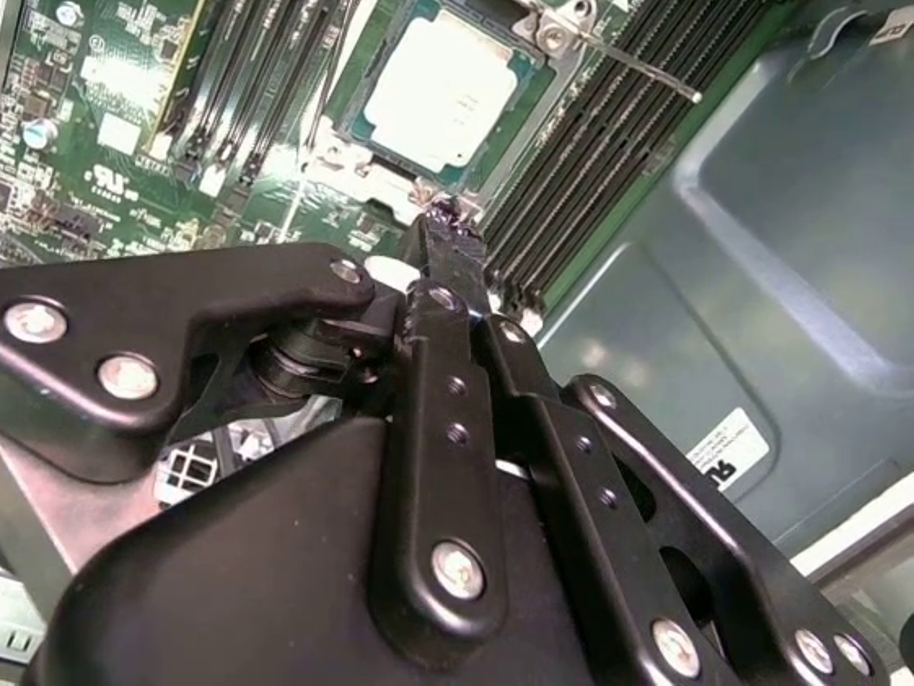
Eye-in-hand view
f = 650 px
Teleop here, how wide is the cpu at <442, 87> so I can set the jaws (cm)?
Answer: About 4.2 cm across.
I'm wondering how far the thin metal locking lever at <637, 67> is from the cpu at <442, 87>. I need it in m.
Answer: It's about 0.068 m.
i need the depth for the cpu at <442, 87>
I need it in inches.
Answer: About 8.6 in.
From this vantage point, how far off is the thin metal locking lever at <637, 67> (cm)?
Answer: It's roughly 22.1 cm from the lens.
